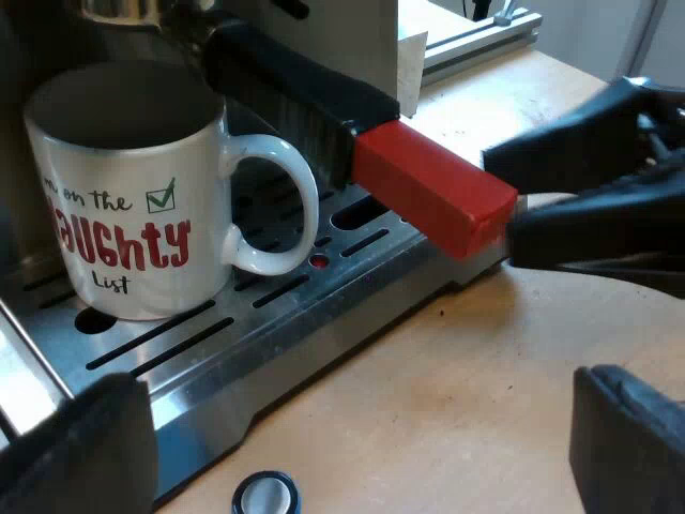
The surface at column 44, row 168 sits 26 centimetres from the camera.
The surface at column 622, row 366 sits 40 centimetres from the camera.
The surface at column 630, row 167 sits 30 centimetres from the camera.
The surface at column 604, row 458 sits 11 centimetres from the camera.
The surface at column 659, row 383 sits 38 centimetres from the camera.
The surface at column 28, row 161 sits 30 centimetres from the camera.
